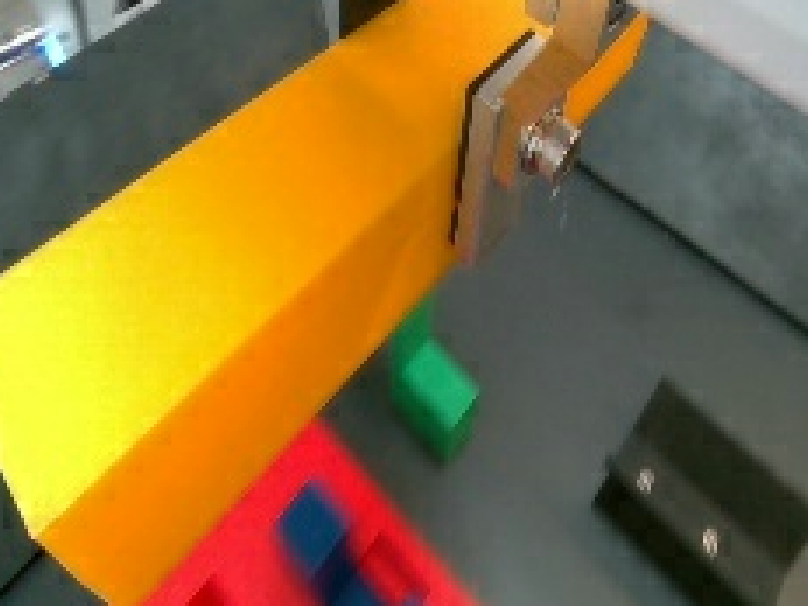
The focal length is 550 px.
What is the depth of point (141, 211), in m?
0.11
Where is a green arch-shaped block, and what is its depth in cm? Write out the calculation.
Pixel: (435, 390)
Edge pixels: (392, 402), (460, 366)
Size in pixels = √((460 - 392)² + (402 - 366)²) = 77 px
True size ≈ 6.1 cm
Depth = focal length × true size / size in pixels = 550 × 6.1 / 77 = 43.6 cm
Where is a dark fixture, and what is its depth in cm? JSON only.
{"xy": [708, 516], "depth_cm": 39.5}
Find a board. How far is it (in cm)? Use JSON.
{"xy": [250, 583], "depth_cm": 32.7}
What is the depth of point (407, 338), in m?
0.39
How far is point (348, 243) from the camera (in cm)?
11.4
